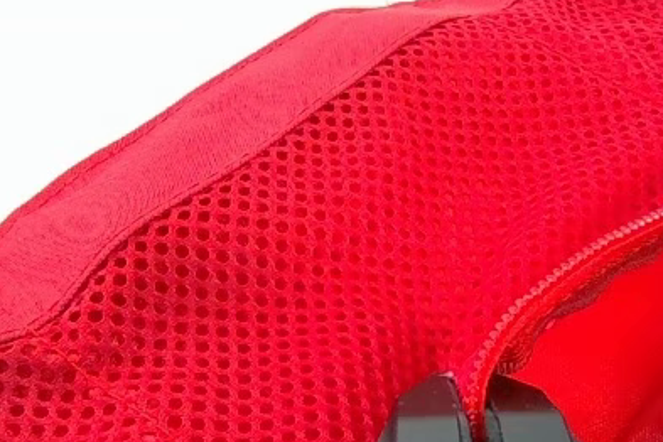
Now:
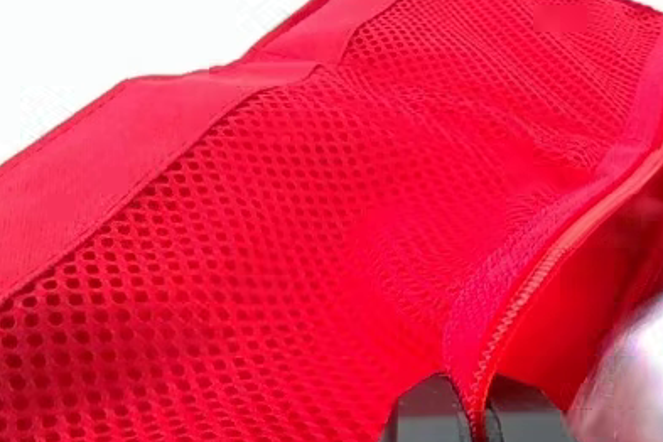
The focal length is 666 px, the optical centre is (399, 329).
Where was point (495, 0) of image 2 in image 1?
out of view
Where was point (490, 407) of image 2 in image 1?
on the gripper
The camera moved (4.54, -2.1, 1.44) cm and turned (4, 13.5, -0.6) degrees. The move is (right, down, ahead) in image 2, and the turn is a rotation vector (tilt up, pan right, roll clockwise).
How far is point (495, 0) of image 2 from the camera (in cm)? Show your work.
Same point in image 1: out of view, so can't triangulate
Estimated depth ~ 21.9 cm
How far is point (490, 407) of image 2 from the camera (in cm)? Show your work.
Same point in image 1: it moves with the camera, so can't triangulate
Estimated depth ~ 7.9 cm
